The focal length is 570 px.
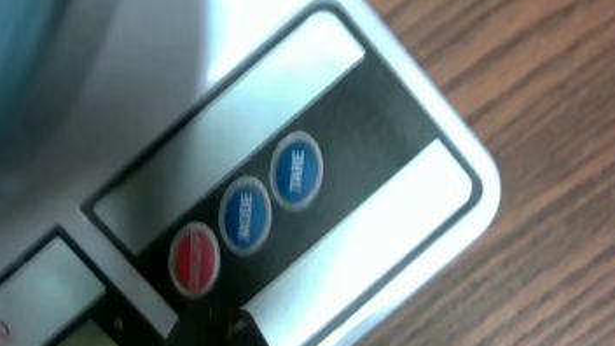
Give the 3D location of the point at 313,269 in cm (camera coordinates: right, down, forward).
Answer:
(0.1, 2.1, 12.4)

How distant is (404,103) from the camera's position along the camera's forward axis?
12.3cm

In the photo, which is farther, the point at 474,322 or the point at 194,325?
the point at 474,322

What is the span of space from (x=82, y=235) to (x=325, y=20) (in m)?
0.067

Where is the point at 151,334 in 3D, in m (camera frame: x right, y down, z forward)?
(-0.033, 0.034, 0.120)

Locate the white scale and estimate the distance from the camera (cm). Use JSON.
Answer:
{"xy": [362, 48], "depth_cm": 12.0}

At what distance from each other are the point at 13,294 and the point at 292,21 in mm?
82

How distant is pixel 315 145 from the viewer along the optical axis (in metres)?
0.121

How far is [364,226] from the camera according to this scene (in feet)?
0.410

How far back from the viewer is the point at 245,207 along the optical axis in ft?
0.392

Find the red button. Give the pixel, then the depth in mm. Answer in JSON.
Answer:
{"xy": [191, 261], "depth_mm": 119}

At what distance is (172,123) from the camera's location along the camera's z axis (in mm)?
115

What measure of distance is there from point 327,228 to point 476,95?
5.1 centimetres

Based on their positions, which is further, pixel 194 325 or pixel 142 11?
pixel 142 11

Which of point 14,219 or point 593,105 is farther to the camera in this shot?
point 593,105

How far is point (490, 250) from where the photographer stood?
0.478 feet

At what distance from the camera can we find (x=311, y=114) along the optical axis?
12.0cm

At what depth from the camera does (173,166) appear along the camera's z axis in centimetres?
11.6
